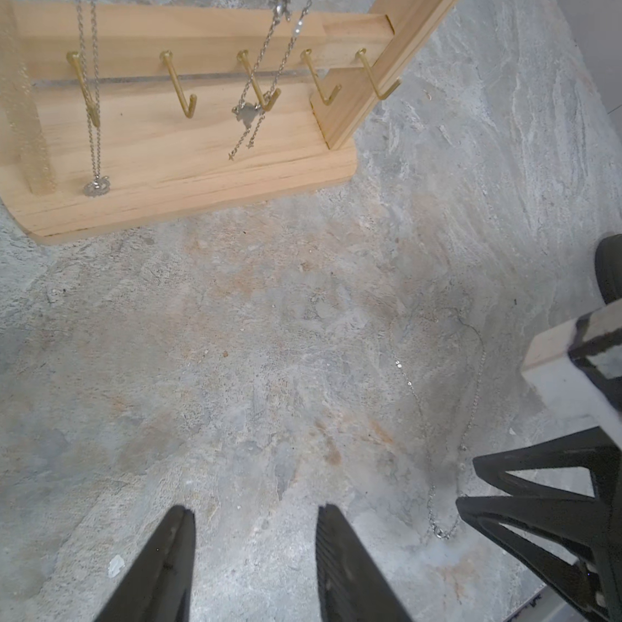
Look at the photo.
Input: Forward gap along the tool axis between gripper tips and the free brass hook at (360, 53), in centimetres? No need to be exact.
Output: 19 centimetres
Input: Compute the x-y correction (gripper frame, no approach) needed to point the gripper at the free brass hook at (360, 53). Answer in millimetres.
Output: 61 millimetres to the right / 114 millimetres up
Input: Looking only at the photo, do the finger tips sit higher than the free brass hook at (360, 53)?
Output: no
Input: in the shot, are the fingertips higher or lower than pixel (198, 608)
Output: higher
